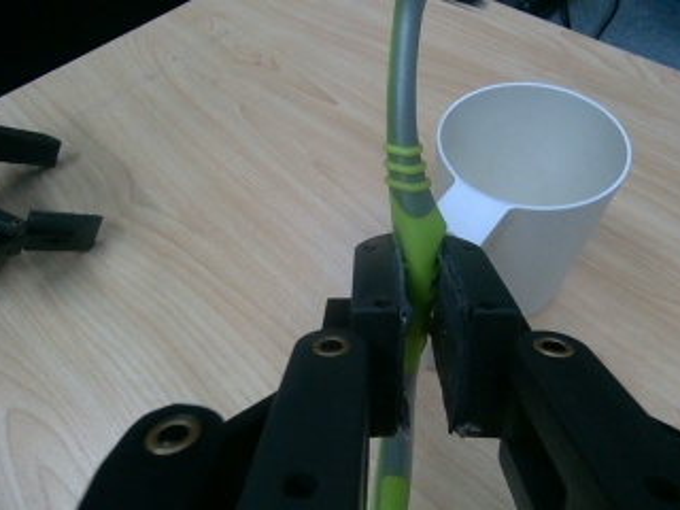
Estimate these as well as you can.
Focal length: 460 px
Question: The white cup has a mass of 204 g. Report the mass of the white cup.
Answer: 204 g

Question: From the camera's point of view, is the green stick at (409,200) more than 5 centimetres away? Reply YES or NO.
Answer: YES

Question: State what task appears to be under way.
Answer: The gripper seems to be moving a toothbrush, perhaps to put it in the cup.

Question: Which one is less deep in the scene, the green toothbrush at (409,228) or the white cup at (545,160)?
Answer: Out of the green toothbrush at (409,228) and the white cup at (545,160), closest to the camera is the green toothbrush.

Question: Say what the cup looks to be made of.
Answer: The cup looks to be made of smooth plastic.

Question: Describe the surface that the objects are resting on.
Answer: A light wood-grain tabletop

